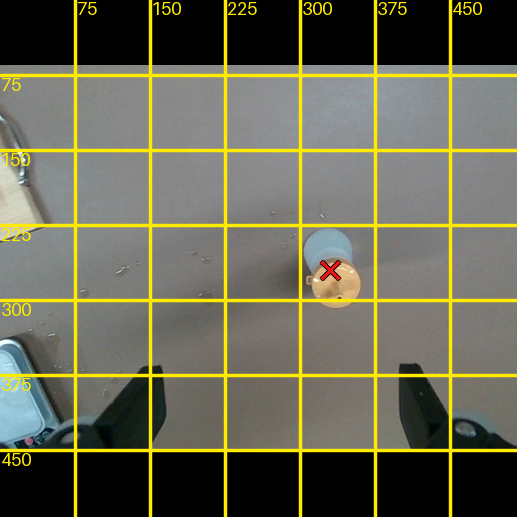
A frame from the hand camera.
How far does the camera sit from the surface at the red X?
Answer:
About 43.4cm
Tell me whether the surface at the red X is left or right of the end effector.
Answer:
Right
